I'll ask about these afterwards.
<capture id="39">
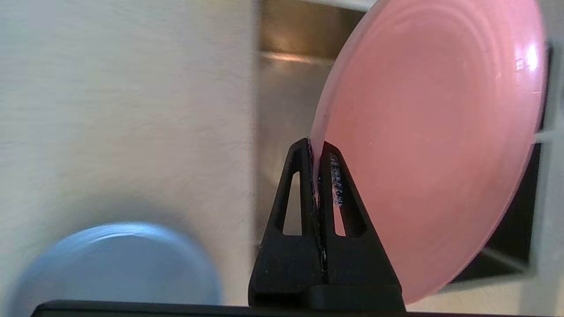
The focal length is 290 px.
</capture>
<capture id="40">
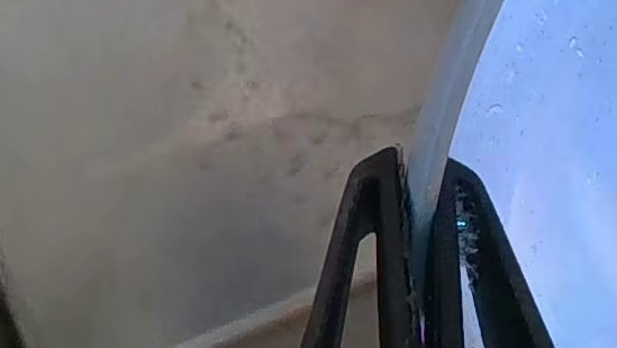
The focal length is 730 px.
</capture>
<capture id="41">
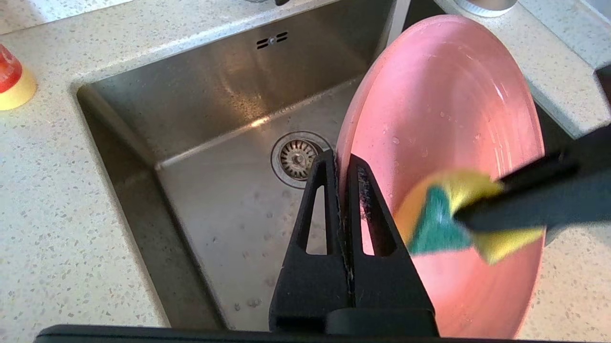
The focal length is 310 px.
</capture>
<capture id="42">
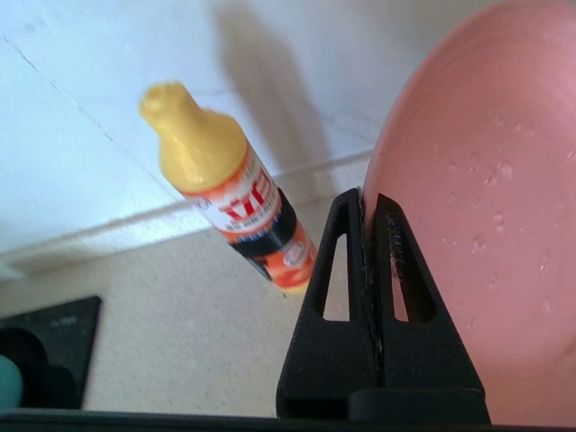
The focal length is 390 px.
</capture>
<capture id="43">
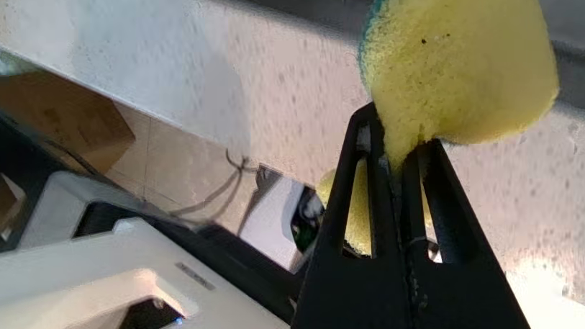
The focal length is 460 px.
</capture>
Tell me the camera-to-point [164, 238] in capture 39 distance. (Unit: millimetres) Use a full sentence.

The distance between the lens and point [164, 238] in capture 39 is 328 mm.

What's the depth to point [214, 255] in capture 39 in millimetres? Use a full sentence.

Seen from the camera, point [214, 255] in capture 39 lies at a depth of 345 mm.

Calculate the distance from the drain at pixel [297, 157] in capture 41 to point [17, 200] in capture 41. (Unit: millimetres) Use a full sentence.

The drain at pixel [297, 157] in capture 41 and point [17, 200] in capture 41 sit about 396 mm from each other.

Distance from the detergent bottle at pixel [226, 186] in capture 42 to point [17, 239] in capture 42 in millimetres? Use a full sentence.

The vector from point [17, 239] in capture 42 to the detergent bottle at pixel [226, 186] in capture 42 has a length of 371 mm.

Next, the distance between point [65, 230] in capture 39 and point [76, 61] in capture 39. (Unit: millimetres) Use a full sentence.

The straight-line distance between point [65, 230] in capture 39 and point [76, 61] in capture 39 is 175 mm.

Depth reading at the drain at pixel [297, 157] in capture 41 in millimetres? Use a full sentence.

The distance from the camera to the drain at pixel [297, 157] in capture 41 is 583 mm.

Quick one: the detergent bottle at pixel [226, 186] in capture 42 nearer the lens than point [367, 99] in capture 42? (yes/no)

Yes.

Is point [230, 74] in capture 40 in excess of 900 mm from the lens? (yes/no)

No.

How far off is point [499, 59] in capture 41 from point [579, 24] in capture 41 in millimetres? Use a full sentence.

Going straight from point [579, 24] in capture 41 to point [499, 59] in capture 41 covers 366 mm.

